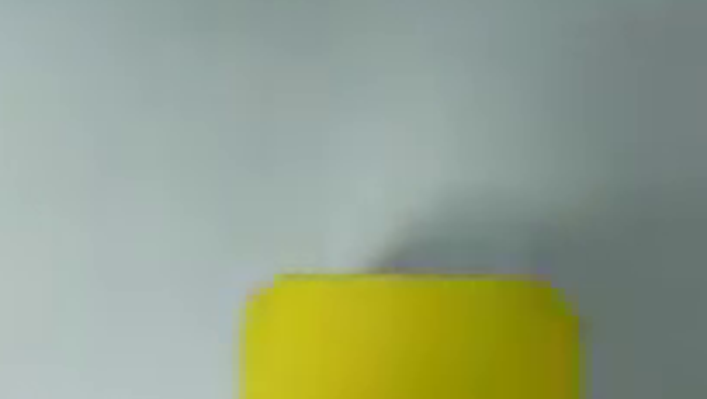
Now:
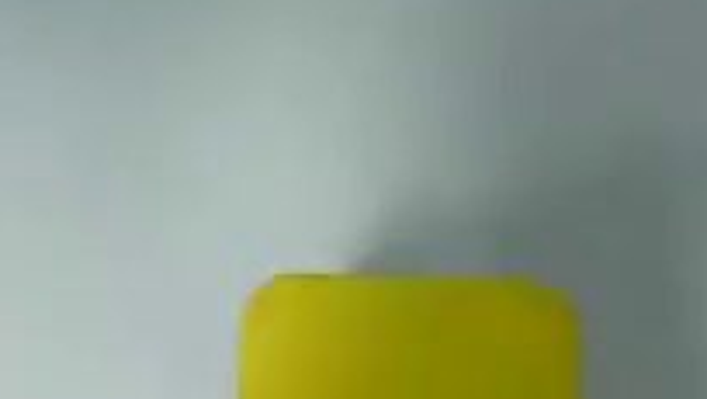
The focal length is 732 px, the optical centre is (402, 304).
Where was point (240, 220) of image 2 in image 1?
[0, 203]
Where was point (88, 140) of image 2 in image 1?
out of view
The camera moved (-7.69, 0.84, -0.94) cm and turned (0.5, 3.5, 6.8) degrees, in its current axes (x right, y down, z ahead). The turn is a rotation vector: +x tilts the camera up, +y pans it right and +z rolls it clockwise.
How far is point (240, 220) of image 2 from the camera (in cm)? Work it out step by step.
Same point in image 1: (0, 203)
Lens distortion: too large to triangulate
Depth by eye ≈ 16.8 cm
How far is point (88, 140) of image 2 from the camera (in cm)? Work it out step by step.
Same point in image 1: out of view, so can't triangulate
Depth by eye ≈ 16.7 cm
